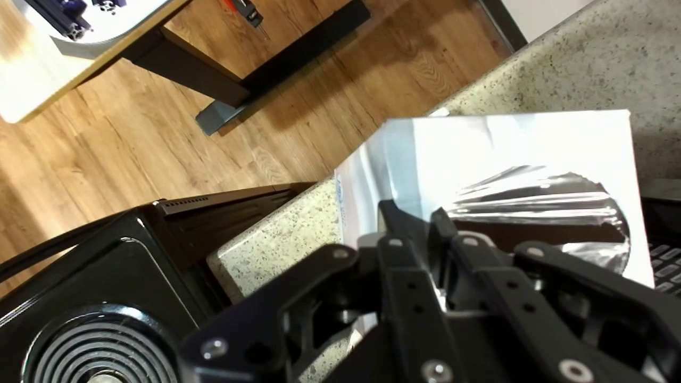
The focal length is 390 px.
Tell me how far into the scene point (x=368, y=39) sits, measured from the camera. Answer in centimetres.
About 132.8 centimetres
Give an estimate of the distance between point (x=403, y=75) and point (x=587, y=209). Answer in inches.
About 49.2 inches
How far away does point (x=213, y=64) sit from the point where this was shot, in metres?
About 0.959 metres
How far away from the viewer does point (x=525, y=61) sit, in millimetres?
About 489 millimetres
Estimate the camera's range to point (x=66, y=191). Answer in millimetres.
About 1442 millimetres
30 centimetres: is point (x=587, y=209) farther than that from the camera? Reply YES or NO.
NO
